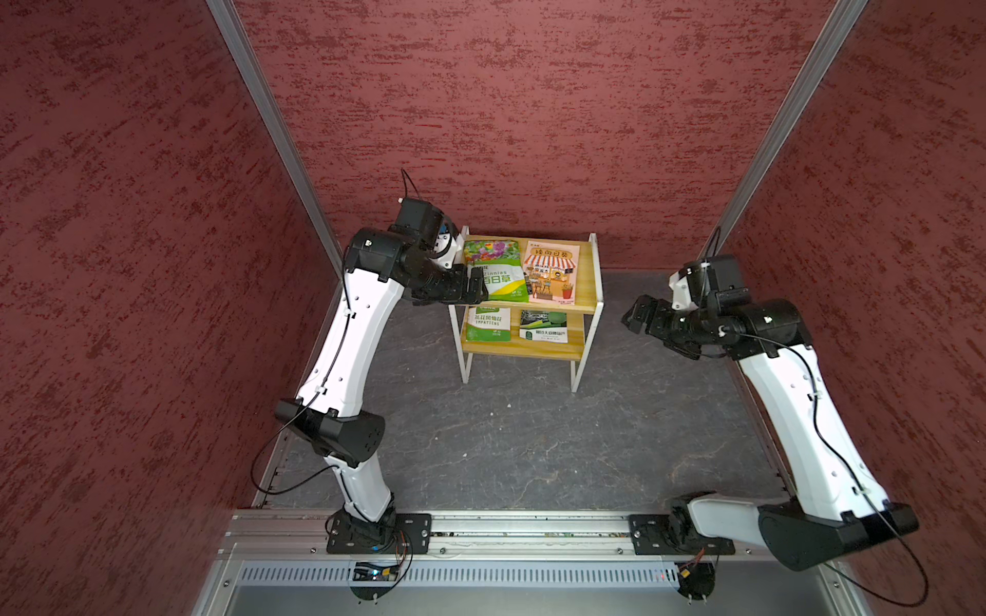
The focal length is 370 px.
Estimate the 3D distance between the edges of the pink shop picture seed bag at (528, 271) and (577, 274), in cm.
10.2
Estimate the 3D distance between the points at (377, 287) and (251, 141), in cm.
63.5
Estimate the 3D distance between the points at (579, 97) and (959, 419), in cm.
86.8
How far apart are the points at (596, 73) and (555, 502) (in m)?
0.930
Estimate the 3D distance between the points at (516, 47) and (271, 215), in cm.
67.5
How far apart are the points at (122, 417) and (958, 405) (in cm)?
123.7
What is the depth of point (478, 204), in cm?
106.9
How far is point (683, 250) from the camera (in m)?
1.211
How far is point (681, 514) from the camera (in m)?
0.674
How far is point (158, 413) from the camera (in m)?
0.602
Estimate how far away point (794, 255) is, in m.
0.873
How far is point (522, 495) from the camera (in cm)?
80.3
